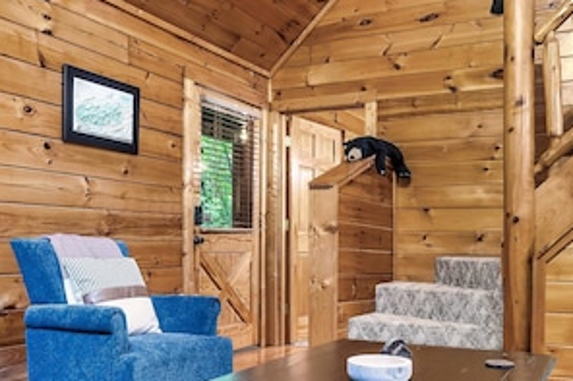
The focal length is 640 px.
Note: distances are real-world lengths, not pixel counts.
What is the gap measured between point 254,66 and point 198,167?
1.16 metres

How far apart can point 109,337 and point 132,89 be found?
209 cm

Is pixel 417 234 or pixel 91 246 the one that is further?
pixel 417 234

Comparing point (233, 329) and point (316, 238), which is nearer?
point (316, 238)

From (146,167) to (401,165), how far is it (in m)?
1.87

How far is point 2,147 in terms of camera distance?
132 inches

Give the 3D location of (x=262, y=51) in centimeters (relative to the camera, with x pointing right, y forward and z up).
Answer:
(-18, 532, 110)

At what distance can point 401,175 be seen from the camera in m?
4.87

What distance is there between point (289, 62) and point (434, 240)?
6.49ft

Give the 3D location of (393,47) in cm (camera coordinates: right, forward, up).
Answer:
(85, 509, 110)

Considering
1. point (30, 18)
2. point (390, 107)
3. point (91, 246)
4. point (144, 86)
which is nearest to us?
point (91, 246)

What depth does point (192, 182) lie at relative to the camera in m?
4.59

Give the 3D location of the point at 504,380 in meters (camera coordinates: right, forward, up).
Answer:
(0.57, 1.58, -0.50)

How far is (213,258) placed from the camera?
15.8 ft

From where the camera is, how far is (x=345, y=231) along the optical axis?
4067 mm

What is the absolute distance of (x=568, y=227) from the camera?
304cm

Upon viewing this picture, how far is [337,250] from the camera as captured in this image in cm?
395

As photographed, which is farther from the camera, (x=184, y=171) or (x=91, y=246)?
(x=184, y=171)

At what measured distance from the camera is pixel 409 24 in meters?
5.06

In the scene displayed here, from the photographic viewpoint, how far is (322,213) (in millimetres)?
4013

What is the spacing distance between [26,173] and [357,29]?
2.90 metres

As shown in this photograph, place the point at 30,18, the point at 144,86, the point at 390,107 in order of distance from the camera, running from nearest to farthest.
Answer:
the point at 30,18
the point at 144,86
the point at 390,107

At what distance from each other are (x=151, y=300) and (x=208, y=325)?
0.29m
